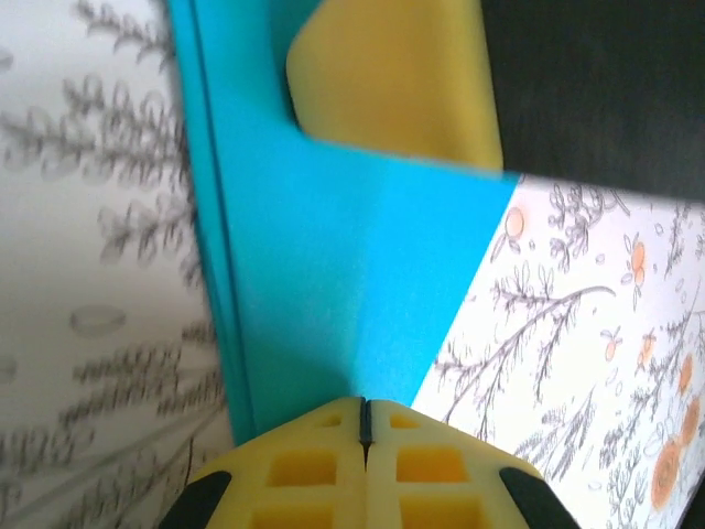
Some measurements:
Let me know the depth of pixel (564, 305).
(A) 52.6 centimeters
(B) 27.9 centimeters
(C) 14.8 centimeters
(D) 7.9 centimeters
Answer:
C
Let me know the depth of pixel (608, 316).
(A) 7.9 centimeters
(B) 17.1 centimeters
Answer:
B
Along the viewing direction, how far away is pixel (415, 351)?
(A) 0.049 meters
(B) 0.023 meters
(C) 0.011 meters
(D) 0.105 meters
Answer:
D
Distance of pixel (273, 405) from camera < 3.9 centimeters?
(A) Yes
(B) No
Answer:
B
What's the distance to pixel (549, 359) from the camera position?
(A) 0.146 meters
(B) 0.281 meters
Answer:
A
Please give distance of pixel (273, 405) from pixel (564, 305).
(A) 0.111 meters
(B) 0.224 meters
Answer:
A
